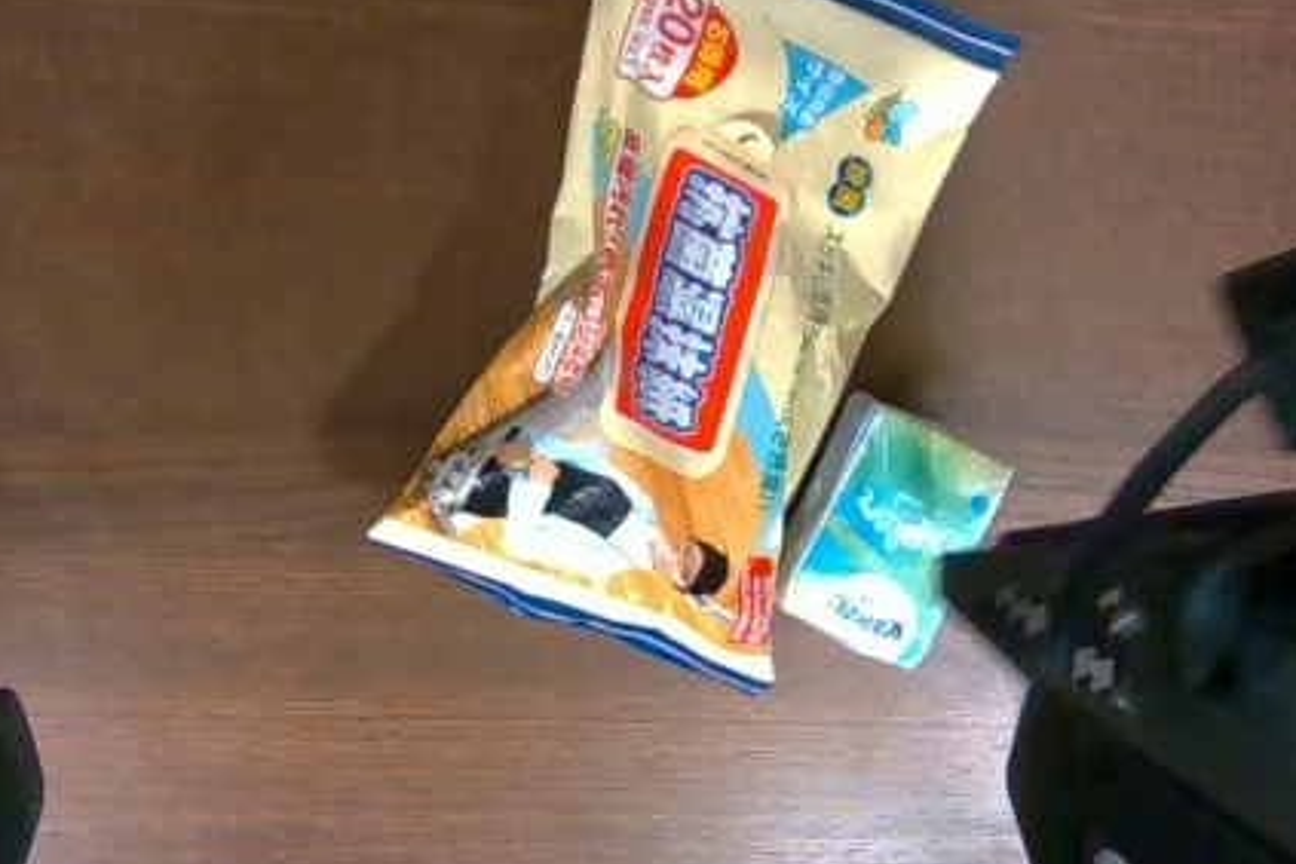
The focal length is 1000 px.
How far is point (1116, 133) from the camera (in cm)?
34.0
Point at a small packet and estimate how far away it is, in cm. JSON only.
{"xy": [902, 504], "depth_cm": 31.9}
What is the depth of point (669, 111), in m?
0.29
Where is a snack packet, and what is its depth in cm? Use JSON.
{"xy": [785, 84], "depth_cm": 30.4}
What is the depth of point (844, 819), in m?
0.36
